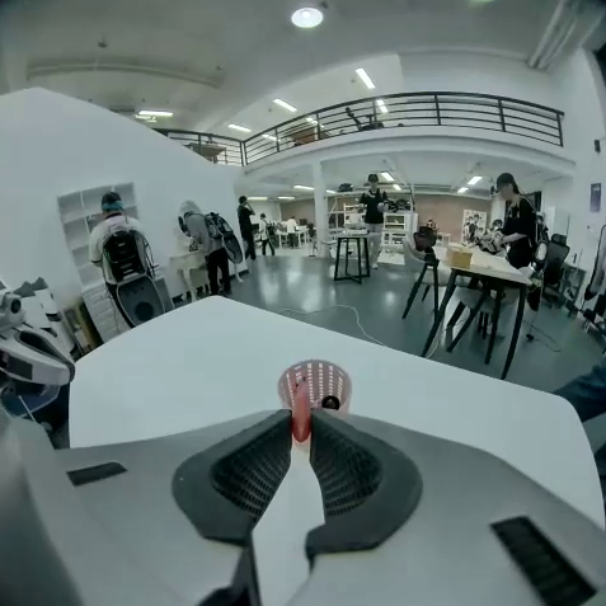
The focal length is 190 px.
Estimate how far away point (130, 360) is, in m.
0.41
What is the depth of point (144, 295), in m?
1.34
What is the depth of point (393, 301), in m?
2.32
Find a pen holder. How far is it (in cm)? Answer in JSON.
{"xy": [316, 385], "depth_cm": 24.2}
